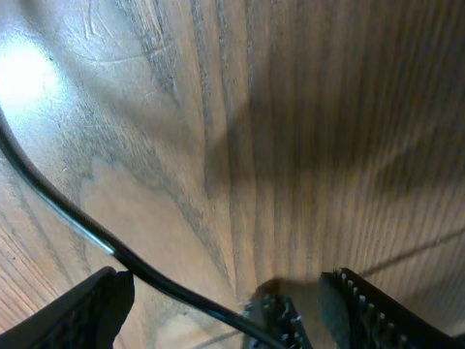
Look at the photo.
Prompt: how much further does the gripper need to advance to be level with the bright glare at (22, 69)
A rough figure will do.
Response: 3 cm.

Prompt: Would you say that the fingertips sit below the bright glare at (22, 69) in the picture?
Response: Yes.

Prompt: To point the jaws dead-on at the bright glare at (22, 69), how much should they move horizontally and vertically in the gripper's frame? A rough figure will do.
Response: Left by 6 cm and up by 6 cm.

